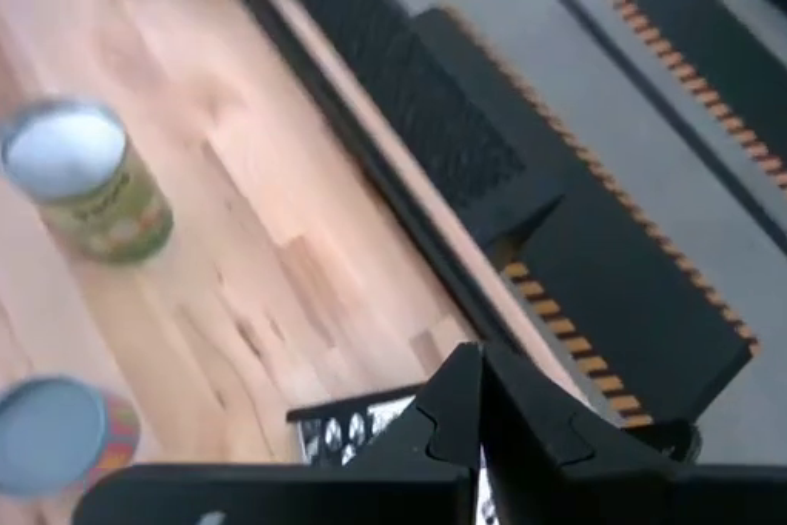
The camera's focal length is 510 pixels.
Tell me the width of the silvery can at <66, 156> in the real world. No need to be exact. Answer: ~70 millimeters.
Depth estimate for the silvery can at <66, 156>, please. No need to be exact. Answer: ~286 millimeters.
